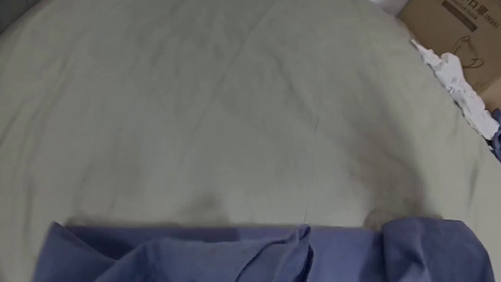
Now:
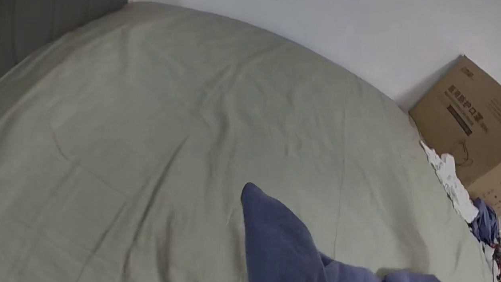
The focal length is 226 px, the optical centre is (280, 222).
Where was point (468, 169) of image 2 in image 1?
[478, 72]
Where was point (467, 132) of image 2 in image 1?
[471, 28]
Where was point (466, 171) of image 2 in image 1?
[476, 74]
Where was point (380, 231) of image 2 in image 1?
[299, 140]
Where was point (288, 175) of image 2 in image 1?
[119, 90]
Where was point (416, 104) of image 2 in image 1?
[405, 5]
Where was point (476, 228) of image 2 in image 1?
[498, 147]
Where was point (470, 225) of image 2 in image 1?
[489, 142]
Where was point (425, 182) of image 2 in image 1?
[416, 79]
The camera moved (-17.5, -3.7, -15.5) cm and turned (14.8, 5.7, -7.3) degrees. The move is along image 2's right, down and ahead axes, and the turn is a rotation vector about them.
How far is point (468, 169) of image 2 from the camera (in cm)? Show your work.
Match in image 1: (478, 72)
Lens distortion: too large to triangulate
Depth by eye ≈ 71.7 cm
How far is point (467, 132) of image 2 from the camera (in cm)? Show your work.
Match in image 1: (471, 28)
Lens distortion: too large to triangulate
Depth by eye ≈ 72.0 cm
